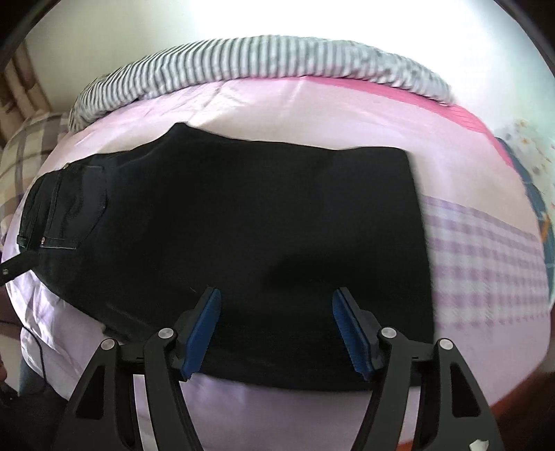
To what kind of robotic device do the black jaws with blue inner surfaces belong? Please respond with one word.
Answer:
Gripper
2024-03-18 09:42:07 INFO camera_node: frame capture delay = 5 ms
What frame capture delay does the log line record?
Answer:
5 ms
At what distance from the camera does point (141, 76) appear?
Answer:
29.2 centimetres
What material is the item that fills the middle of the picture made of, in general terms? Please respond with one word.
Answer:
Fabric
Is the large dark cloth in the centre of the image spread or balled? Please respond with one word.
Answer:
Spread
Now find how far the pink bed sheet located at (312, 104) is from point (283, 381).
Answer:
33.2 centimetres
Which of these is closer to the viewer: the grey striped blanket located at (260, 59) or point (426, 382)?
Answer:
point (426, 382)
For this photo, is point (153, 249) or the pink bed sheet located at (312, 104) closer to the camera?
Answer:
point (153, 249)
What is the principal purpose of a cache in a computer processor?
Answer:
Faster access to frequently used data
